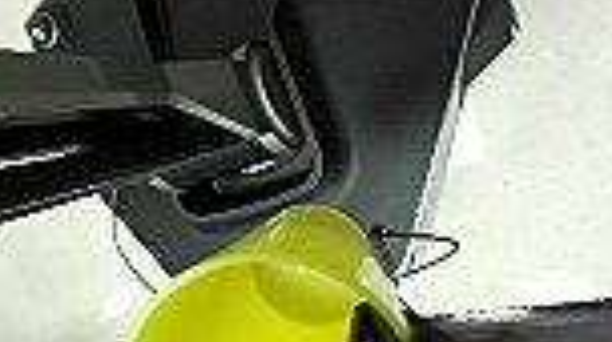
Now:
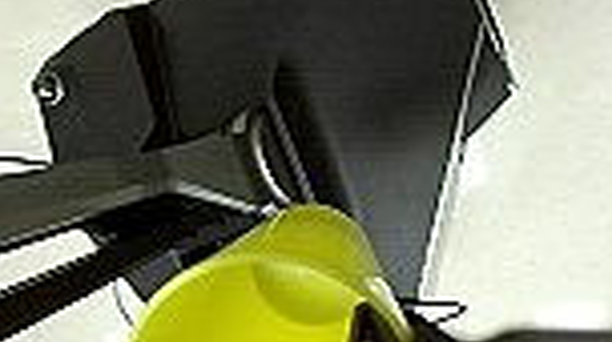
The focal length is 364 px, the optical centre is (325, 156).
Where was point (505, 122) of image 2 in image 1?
[504, 78]
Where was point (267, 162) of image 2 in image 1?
[268, 93]
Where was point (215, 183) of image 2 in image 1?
[215, 103]
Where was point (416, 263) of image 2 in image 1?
[412, 198]
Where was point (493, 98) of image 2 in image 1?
[495, 38]
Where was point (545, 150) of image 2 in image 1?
[543, 106]
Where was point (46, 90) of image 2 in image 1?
[41, 30]
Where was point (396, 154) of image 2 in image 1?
[396, 89]
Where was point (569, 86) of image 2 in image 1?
[571, 40]
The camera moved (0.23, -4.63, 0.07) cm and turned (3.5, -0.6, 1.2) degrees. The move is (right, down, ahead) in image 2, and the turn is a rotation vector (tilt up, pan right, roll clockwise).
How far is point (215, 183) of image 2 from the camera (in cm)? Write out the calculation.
Same point in image 1: (215, 103)
Lens distortion: small
Without the rotation = (215, 103) rotated by (-3.5, 0.6, -1.2) degrees = (219, 128)
Disparity in y = 128 - 183 = -55 px
Pixels from centre = 128 - 156 = -28 px
Depth = (focal length × move down - pixels from centre × move ahead) / disparity = (364 × (-4.63) - (-28) × 0.07) / (-55) = (-1685.32 - (-1.96)) / (-55) = -1683.36 / (-55) = 30.6 cm
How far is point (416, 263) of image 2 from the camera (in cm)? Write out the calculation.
Same point in image 1: (412, 198)
Lens distortion: small
Without the rotation = (412, 198) rotated by (-3.5, 0.6, -1.2) degrees = (418, 219)
Disparity in y = 219 - 263 = -44 px
Pixels from centre = 219 - 156 = 63 px
Depth = (focal length × move down - pixels from centre × move ahead) / disparity = (364 × (-4.63) - 63 × 0.07) / (-44) = (-1685.32 - 4.41) / (-44) = -1689.73 / (-44) = 38.4 cm
